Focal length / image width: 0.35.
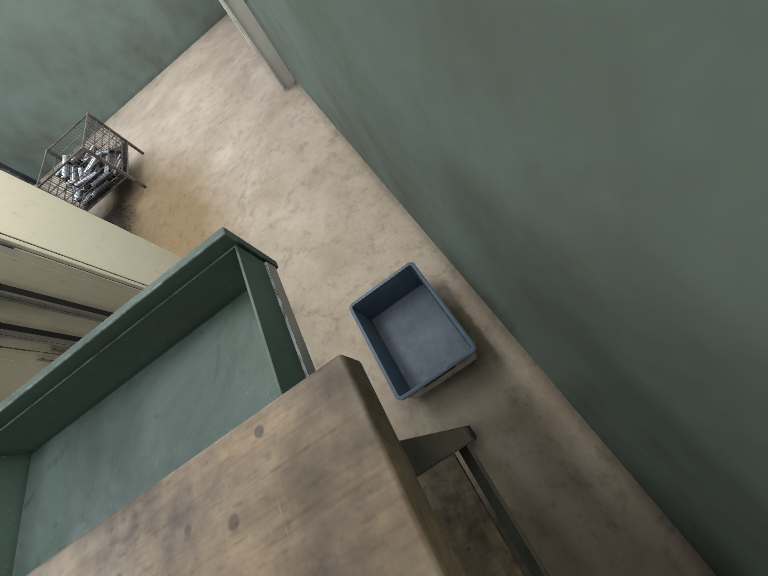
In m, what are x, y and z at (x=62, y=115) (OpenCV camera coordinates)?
(-3.981, -2.136, 3.620)

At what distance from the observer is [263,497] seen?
213 mm

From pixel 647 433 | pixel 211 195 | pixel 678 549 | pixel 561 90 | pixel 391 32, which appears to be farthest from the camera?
pixel 211 195

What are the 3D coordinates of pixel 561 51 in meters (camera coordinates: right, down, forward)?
(0.119, -0.158, 0.196)

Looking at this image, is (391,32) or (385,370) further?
(385,370)

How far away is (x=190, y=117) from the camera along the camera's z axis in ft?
9.32

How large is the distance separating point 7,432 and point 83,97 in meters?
5.04

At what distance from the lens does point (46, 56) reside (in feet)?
10.62

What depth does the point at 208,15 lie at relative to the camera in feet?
11.73

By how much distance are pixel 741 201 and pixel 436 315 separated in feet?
3.31

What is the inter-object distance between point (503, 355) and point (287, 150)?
1868 mm

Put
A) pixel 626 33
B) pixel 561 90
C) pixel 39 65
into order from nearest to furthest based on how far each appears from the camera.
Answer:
pixel 626 33 < pixel 561 90 < pixel 39 65

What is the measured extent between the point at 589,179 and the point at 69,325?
1329 mm

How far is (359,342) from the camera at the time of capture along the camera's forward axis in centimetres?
124.3

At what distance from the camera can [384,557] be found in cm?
17.2

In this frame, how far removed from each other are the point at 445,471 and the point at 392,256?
867mm

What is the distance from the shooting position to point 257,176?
6.605ft

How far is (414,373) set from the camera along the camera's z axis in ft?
3.62

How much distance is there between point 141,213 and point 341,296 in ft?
7.35

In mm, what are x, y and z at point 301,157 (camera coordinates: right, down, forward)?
(-537, -850, 1904)

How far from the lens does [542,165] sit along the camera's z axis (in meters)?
0.29

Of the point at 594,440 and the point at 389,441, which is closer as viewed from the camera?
the point at 389,441

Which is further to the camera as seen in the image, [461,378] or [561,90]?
[461,378]
